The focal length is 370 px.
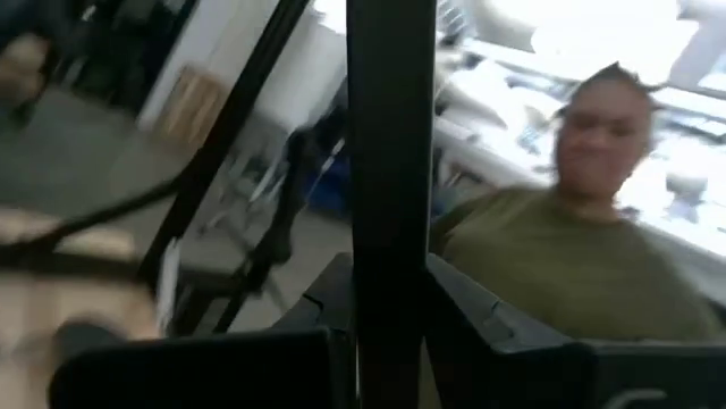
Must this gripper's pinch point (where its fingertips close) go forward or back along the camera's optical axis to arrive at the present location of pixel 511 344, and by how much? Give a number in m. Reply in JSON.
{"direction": "back", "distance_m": 0.052}

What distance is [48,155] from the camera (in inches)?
108.74

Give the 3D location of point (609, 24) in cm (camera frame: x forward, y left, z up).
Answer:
(240.8, -161.9, 121.6)

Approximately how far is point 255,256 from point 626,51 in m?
2.826

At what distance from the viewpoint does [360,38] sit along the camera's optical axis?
0.241 feet

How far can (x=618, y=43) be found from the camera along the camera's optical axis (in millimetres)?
2464

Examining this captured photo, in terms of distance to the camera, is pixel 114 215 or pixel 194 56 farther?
pixel 194 56

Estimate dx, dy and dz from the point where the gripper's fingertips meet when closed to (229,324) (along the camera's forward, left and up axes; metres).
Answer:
(0.805, 0.349, -0.270)

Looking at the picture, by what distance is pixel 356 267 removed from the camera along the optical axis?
8.8 cm

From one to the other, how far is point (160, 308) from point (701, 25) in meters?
3.263

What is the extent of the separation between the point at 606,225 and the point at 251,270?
2.461 feet

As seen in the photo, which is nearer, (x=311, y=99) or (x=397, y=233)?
(x=397, y=233)

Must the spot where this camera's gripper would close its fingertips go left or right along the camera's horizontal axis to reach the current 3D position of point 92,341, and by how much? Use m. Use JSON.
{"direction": "left", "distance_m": 0.411}

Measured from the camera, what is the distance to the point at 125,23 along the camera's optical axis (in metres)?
4.083

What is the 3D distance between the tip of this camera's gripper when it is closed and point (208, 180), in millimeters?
665

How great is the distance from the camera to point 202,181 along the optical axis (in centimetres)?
69.2

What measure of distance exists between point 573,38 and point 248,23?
3.622 metres

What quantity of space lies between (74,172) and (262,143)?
4.640 ft

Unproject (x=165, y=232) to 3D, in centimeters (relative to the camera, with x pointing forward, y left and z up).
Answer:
(70.4, 38.6, -4.6)

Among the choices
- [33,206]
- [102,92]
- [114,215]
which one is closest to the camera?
[114,215]

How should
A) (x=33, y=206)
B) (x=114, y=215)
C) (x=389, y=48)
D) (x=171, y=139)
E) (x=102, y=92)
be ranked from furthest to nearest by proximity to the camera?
1. (x=171, y=139)
2. (x=102, y=92)
3. (x=33, y=206)
4. (x=114, y=215)
5. (x=389, y=48)

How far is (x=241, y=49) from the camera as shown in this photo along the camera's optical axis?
4.585m

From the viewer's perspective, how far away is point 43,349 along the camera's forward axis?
0.500 meters

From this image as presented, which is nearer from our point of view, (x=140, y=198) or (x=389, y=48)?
(x=389, y=48)

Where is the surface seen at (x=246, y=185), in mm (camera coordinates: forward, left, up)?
(3182, 1027, 195)

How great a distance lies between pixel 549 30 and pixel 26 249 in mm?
3401

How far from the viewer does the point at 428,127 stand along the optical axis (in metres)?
0.079
